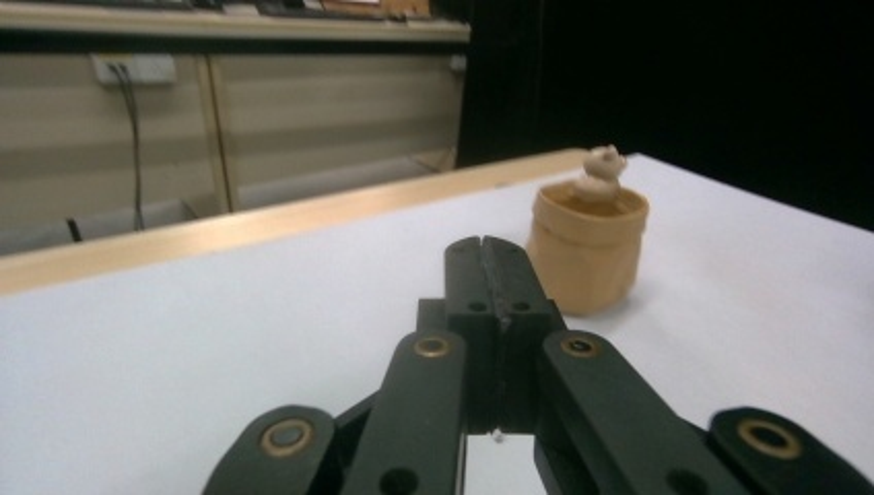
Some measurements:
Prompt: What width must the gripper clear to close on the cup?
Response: 2.9 in

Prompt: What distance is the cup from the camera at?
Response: 11.1 in

